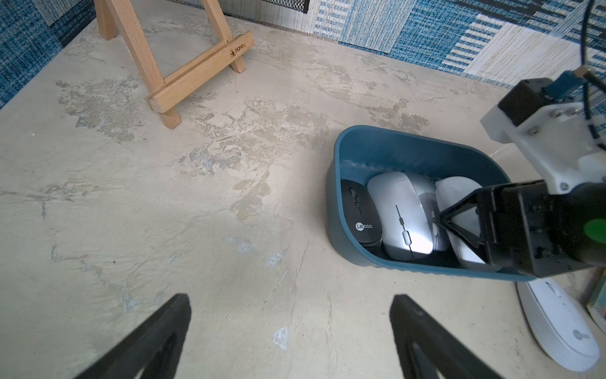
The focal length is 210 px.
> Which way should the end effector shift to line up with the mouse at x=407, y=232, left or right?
My answer: right.
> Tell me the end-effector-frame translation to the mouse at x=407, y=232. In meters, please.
Move the gripper 0.132 m right, 0.069 m down and 0.132 m forward.
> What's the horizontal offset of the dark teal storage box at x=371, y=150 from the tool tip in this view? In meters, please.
0.110 m right or so.
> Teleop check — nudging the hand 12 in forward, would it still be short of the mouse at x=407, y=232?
nope
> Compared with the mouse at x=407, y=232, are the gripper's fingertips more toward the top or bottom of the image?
The gripper's fingertips are closer to the bottom edge than the mouse at x=407, y=232.
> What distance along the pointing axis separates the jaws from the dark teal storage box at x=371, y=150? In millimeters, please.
Something like 221 mm.
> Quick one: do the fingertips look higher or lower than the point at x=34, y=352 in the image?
In the image, the fingertips appear higher than the point at x=34, y=352.
